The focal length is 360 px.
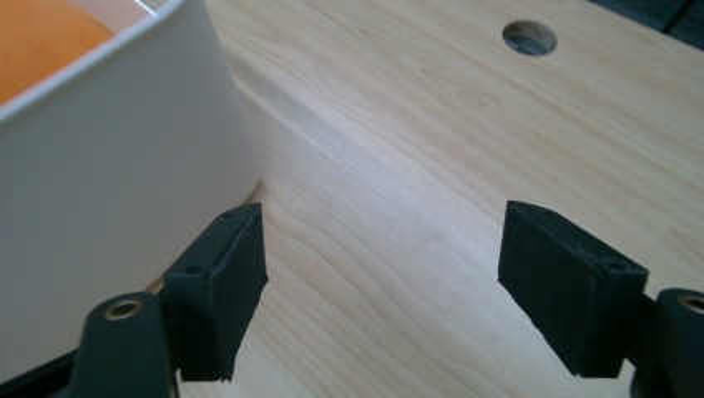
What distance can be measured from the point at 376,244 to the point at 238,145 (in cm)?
10.8

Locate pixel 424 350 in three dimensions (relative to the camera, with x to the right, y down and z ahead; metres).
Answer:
(0.043, 0.090, 0.213)

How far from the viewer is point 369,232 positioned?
0.246m

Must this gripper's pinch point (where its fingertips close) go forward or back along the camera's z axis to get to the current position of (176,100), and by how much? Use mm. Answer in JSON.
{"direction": "forward", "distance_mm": 37}

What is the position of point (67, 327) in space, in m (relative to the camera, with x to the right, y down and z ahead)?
(-0.137, 0.062, 0.173)

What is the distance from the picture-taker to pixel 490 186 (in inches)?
10.32

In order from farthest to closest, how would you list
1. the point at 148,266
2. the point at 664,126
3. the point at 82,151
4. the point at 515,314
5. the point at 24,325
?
the point at 664,126, the point at 515,314, the point at 148,266, the point at 24,325, the point at 82,151

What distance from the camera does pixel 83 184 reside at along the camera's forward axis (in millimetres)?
136

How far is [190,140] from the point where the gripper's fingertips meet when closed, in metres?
0.106

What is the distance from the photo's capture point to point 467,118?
290 millimetres

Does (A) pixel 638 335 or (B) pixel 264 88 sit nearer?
(A) pixel 638 335

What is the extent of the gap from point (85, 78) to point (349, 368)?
7.36 inches

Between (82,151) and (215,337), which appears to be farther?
(82,151)

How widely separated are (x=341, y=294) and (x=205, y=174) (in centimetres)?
10.9

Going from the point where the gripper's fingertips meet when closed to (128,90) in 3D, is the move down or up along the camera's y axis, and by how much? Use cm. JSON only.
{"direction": "up", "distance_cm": 4.6}

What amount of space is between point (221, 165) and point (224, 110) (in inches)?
1.34

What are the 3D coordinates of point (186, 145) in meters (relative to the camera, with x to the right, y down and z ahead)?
(-0.077, -0.025, 0.168)

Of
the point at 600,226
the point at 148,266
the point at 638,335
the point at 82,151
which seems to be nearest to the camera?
the point at 638,335

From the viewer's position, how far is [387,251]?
0.241 meters

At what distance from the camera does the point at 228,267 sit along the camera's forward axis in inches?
2.83

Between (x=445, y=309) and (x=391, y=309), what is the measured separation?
34mm

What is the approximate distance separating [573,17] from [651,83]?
0.096m

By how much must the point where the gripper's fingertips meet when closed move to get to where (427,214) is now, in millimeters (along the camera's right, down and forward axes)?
(44, 5, 140)

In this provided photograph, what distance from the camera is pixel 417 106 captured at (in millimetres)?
296

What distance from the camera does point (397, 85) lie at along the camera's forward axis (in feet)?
1.006

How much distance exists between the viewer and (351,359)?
0.693ft
